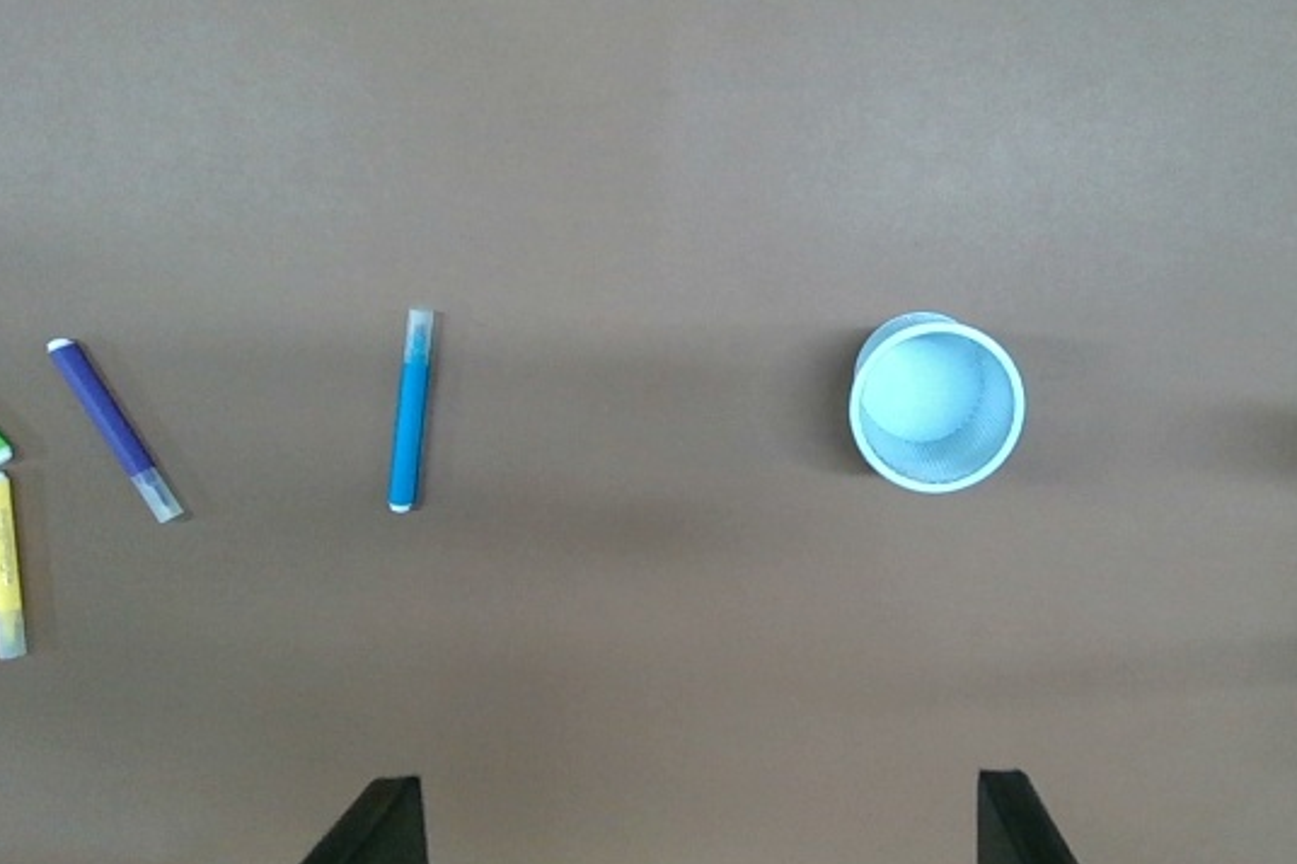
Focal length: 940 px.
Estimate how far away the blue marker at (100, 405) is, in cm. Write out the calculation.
True size ≈ 13.2 cm
Edge pixels: (58, 339), (173, 518)
Apparent size = sqrt((173 - 58)^2 + (518 - 339)^2) = 213 px
Depth = focal length * true size / apparent size = 940 * 13.2 / 213 = 58.3 cm
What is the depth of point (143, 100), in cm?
56.6
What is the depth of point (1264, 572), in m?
0.59
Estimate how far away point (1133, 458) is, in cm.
57.9
